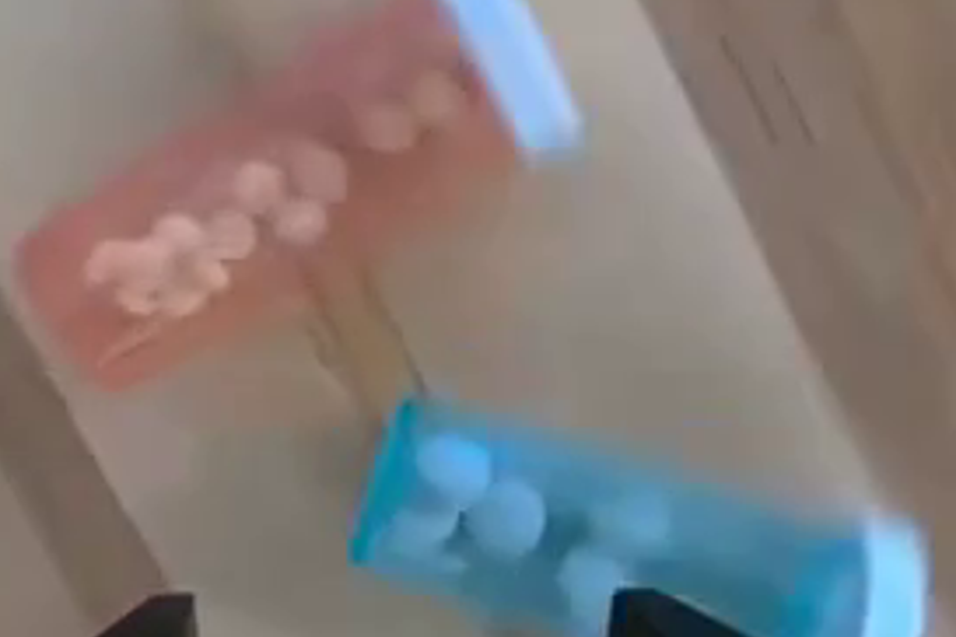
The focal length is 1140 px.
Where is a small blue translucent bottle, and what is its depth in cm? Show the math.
Location: (520, 523)
Edges: (369, 486), (922, 627)
Size in pixels = sqrt((922 - 369)^2 + (627 - 486)^2) = 571 px
Actual size: about 7.3 cm
Distance = focal length * actual size / size in pixels = 1140 * 7.3 / 571 = 14.6 cm
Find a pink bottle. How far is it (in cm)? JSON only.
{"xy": [411, 110], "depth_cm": 14.1}
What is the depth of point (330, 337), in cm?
14.7
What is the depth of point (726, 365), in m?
0.144
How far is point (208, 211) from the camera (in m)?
0.145
